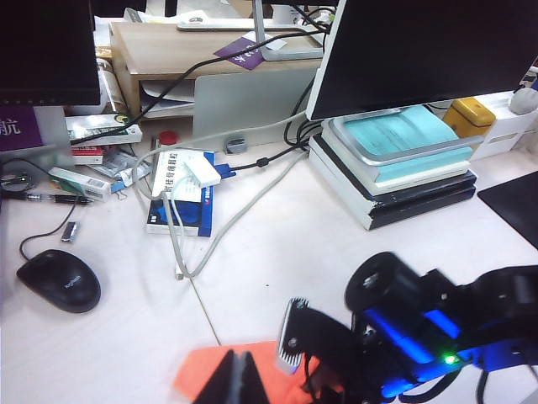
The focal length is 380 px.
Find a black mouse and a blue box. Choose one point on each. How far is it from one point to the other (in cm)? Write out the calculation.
Black mouse: at (58, 280), depth ≈ 46.8 cm
Blue box: at (181, 209), depth ≈ 60.2 cm
Gap in the image plane ≈ 14.3 cm
Depth gap = 60.2 - 46.8 = 13.4 cm
Straight-line distance = sqrt(gap in the image plane^2 + depth gap^2) = sqrt(14.3^2 + 13.4^2) = 19.6 cm
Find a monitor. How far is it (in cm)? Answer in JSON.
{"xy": [429, 51], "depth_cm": 58.2}
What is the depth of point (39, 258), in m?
0.493
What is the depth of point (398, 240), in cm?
68.5
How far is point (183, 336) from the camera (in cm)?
48.6
